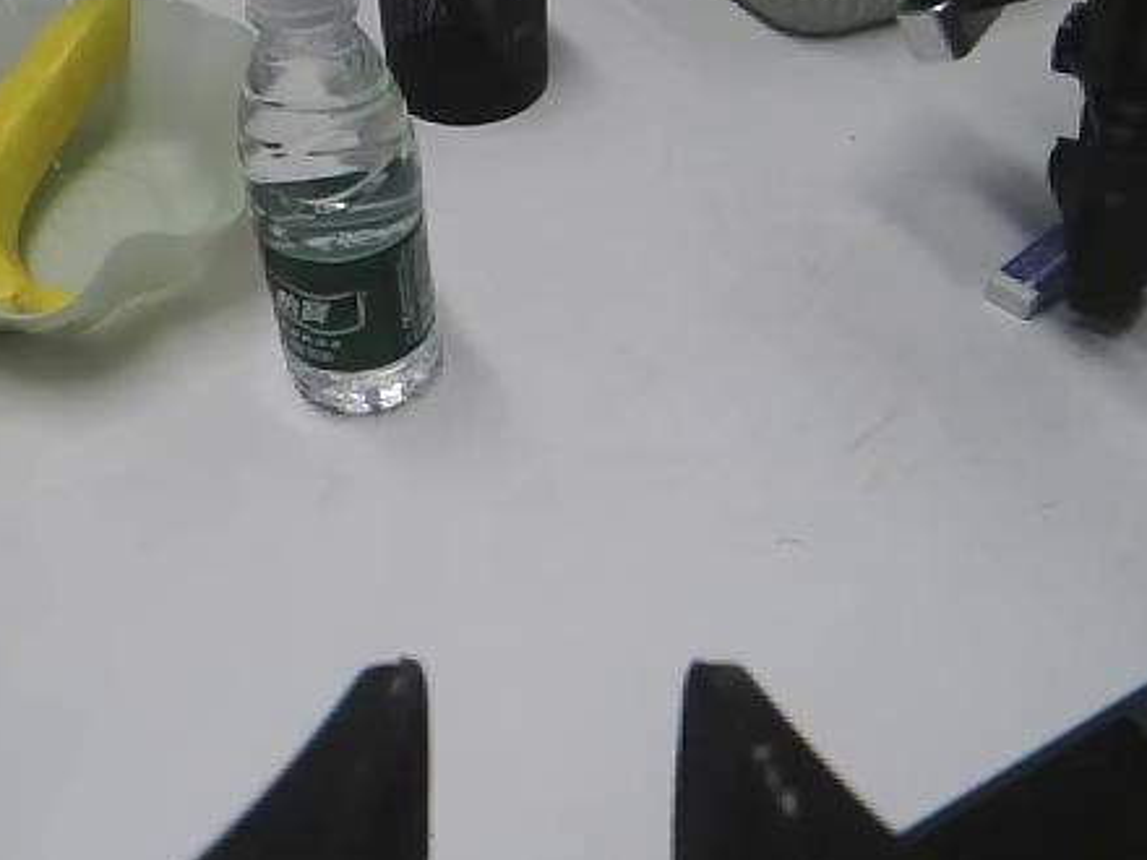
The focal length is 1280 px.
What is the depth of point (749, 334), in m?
0.50
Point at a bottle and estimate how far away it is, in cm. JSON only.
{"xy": [327, 144], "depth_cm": 39.9}
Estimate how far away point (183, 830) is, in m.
0.37
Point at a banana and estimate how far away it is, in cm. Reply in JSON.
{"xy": [19, 126], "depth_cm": 54.2}
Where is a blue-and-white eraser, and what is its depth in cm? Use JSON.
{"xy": [1028, 282], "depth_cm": 50.3}
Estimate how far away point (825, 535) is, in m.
0.44
